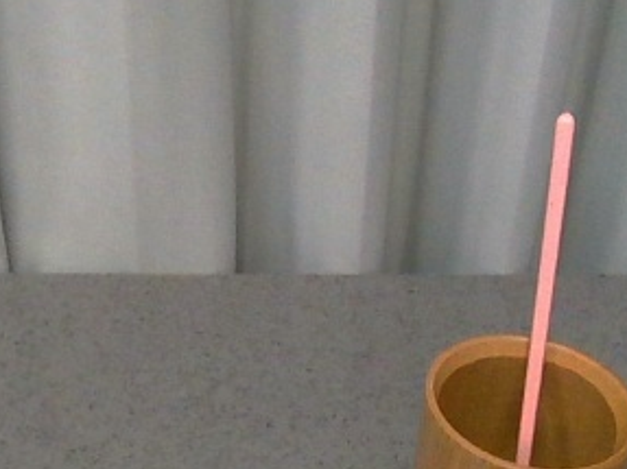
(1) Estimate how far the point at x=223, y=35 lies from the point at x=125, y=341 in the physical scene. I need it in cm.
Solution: approx 21.4cm
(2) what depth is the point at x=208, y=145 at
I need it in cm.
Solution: Around 60.8cm.
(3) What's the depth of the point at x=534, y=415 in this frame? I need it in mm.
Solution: 366mm, roughly.
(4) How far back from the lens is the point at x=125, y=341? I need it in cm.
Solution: The point at x=125, y=341 sits about 56.9cm away.
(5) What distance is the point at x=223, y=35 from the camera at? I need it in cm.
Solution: About 57.9cm.
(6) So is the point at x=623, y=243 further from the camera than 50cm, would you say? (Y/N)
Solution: Y
